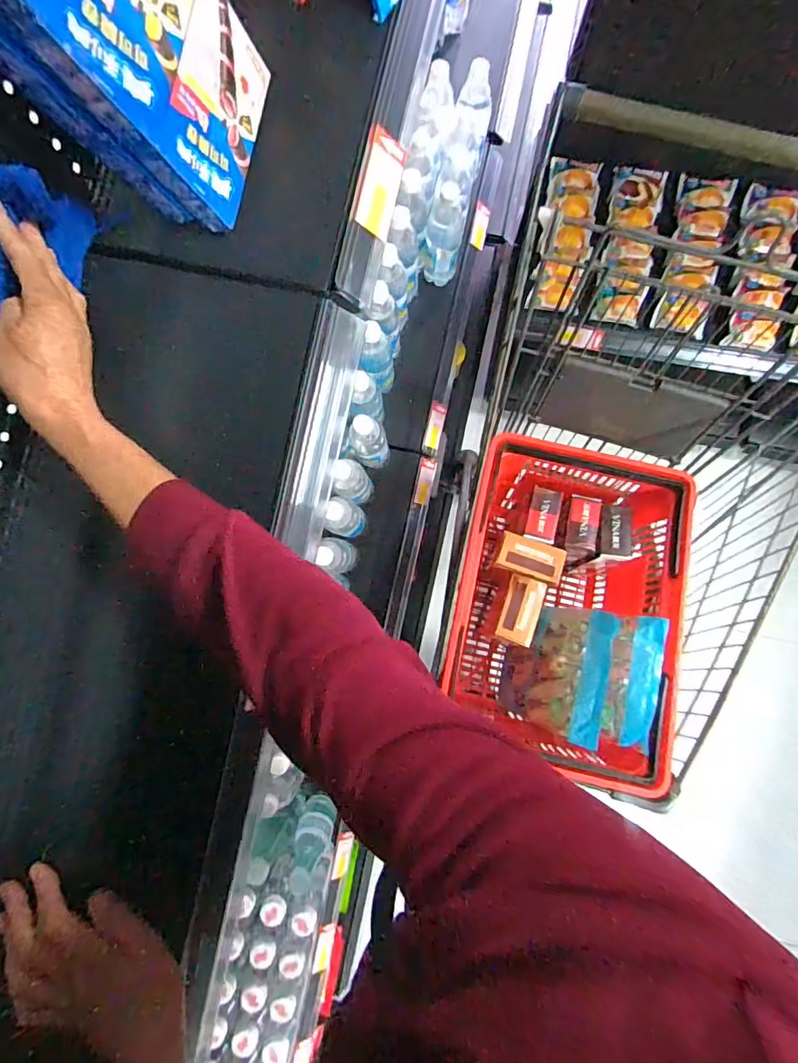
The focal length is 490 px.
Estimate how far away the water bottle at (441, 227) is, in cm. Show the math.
Edges: (454, 181), (433, 285)
Actual span ≈ 20.4 cm
Apparent span = √((454 - 433)² + (285 - 181)²) = 106 px
Distance = focal length × actual span / apparent span = 490 × 20.4 / 106 = 94.3 cm
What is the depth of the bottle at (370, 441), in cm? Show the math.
Edges: (368, 415), (368, 467)
Actual span ≈ 9.8 cm
Apparent span = 467 - 415 = 52 px
Distance = focal length × actual span / apparent span = 490 × 9.8 / 52 = 92.3 cm
